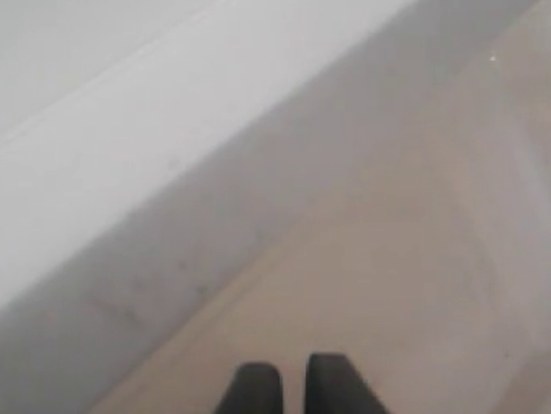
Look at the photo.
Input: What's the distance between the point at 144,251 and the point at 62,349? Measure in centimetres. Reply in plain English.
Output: From the point at 144,251 to the point at 62,349 it is 1.6 centimetres.
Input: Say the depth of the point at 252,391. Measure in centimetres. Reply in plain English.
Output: The distance from the camera to the point at 252,391 is 10.3 centimetres.
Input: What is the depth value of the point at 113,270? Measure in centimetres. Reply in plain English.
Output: From where the picture was taken, the point at 113,270 is about 10.1 centimetres away.
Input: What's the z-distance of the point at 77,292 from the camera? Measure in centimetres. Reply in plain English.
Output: In camera coordinates, the point at 77,292 has a depth of 9.8 centimetres.
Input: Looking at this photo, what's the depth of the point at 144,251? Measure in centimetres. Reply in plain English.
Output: The depth of the point at 144,251 is 10.4 centimetres.
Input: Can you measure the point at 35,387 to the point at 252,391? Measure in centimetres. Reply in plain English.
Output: Measured point to point, the point at 35,387 and the point at 252,391 are 2.7 centimetres apart.
